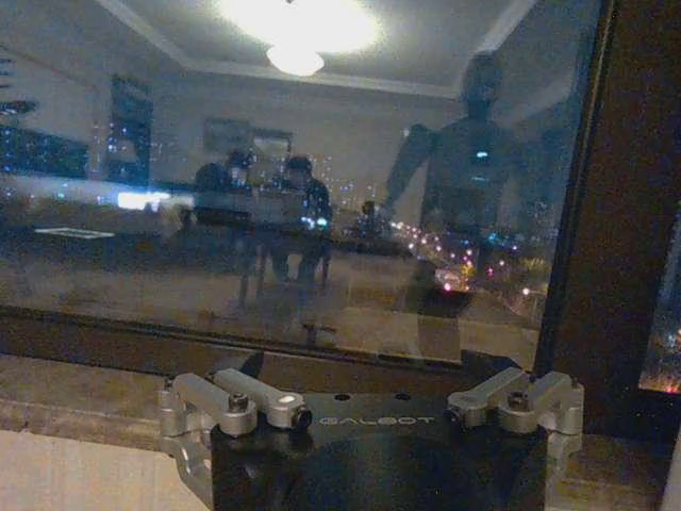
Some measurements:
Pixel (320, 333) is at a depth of 79.7 cm.
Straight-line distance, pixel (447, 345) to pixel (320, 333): 23.4 cm.
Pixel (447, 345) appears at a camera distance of 71.8 cm.
